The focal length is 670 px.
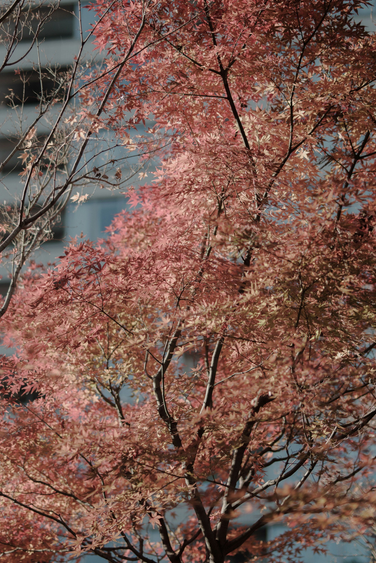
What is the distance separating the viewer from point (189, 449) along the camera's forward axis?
19.3 ft

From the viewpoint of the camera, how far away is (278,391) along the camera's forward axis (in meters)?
5.50

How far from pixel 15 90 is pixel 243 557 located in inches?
776

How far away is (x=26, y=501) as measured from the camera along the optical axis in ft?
22.3

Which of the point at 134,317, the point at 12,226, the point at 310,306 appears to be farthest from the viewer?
the point at 12,226

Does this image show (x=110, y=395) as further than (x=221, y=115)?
Yes

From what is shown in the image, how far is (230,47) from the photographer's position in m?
5.55

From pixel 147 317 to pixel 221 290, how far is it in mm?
946

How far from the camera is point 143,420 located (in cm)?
647

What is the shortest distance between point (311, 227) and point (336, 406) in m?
1.56

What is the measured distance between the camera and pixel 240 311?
5.42 m

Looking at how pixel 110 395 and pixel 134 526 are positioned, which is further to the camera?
pixel 110 395

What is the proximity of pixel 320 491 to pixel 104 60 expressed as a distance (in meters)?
5.01

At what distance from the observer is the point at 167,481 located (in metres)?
5.68

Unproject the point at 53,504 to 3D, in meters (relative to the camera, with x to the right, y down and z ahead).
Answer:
(-1.36, 2.23, 6.74)

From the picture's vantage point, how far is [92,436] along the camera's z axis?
6.07 m

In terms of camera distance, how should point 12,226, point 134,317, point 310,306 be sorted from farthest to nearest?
point 12,226 → point 134,317 → point 310,306

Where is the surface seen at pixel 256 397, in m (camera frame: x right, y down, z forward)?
(0.59, 1.01, 5.91)

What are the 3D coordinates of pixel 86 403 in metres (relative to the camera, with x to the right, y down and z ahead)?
(-1.17, 1.40, 7.68)

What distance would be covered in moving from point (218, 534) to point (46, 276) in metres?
2.98

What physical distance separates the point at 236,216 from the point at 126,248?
5.18 feet

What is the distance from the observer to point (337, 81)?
5578 mm
